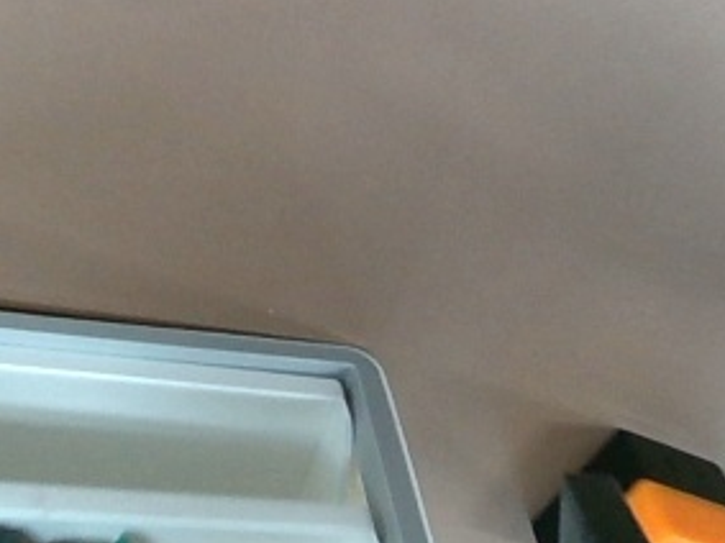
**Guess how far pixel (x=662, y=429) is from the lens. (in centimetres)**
Its depth is about 50.5 cm.

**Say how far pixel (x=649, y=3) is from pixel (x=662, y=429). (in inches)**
approx 9.1 in

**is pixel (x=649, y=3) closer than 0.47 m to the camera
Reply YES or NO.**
YES

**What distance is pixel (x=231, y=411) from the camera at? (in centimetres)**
Somewhere near 41.8 cm.

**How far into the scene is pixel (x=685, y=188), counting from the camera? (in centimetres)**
About 41.4 cm.

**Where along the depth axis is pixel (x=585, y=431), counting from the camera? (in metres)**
Roughly 0.498 m.

